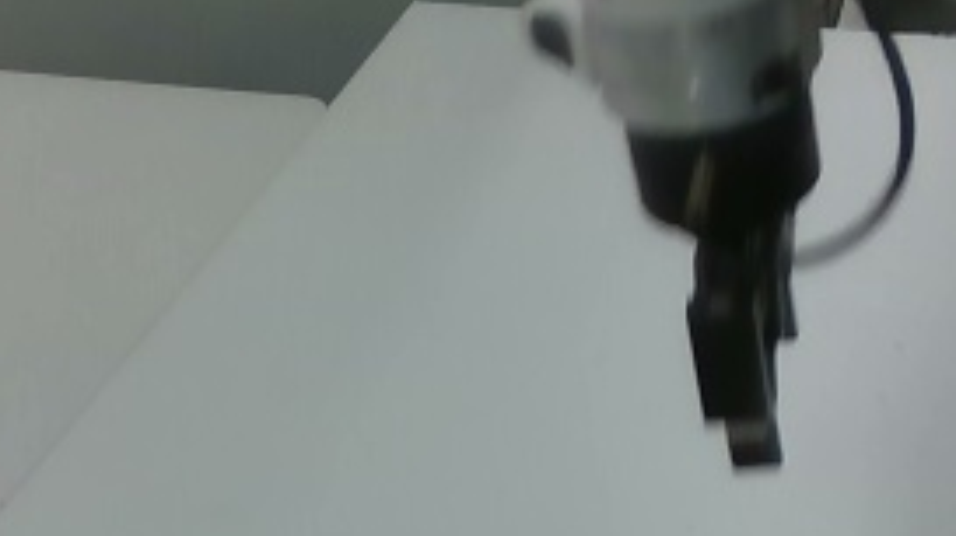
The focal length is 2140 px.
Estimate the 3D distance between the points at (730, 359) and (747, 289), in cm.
3.2
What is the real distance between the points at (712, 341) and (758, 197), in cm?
5.9
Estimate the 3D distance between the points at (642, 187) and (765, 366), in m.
0.09
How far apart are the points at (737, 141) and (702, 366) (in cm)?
9.2
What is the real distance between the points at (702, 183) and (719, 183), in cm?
0.7
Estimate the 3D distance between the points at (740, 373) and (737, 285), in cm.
3.6
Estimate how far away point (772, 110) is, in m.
0.85
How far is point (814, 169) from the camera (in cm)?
86.8
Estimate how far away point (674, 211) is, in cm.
86.9
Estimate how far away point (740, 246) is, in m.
0.87
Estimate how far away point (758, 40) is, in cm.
80.5
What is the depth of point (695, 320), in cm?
86.2
